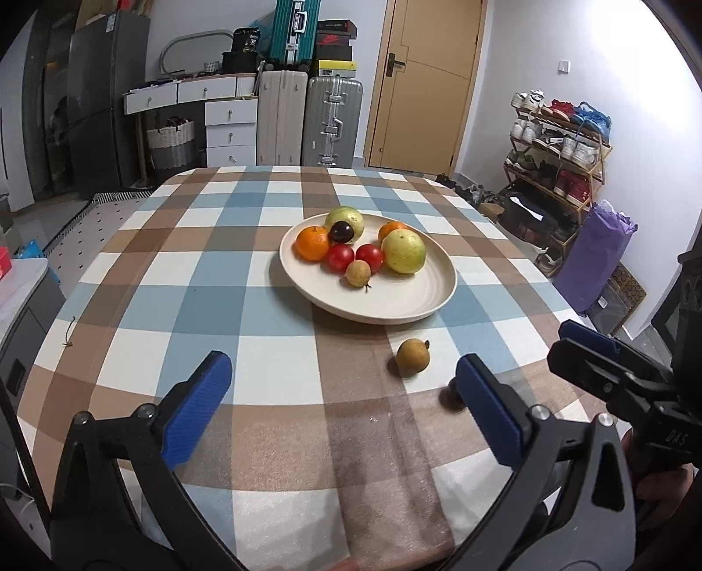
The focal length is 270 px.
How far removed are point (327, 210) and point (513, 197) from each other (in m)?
0.956

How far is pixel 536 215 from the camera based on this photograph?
33.13 inches

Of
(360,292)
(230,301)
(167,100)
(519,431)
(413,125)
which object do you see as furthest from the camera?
(413,125)

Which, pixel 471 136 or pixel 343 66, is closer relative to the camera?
pixel 343 66

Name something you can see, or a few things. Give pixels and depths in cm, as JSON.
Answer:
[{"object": "cream plate", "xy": [395, 303], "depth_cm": 27.3}, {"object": "checked tablecloth", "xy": [220, 286], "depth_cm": 26.2}, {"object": "loose brown longan", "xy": [413, 357], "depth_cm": 19.8}]

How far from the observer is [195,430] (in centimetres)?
7.1

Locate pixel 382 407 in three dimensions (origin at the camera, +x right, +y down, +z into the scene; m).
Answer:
(0.029, 0.098, 0.184)

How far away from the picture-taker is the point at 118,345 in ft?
0.582

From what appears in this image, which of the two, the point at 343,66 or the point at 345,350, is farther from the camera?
the point at 343,66

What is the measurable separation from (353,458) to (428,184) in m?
0.654

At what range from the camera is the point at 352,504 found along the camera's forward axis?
124mm

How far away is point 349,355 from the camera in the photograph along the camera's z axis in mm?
220

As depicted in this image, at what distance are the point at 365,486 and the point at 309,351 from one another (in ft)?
0.388

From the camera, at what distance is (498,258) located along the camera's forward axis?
1.299ft

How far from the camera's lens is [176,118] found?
1.519 metres

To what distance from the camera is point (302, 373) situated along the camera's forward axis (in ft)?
0.655

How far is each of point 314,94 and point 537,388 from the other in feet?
5.826

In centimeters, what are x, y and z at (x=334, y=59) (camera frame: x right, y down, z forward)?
(-5.9, -144.1, 138.2)
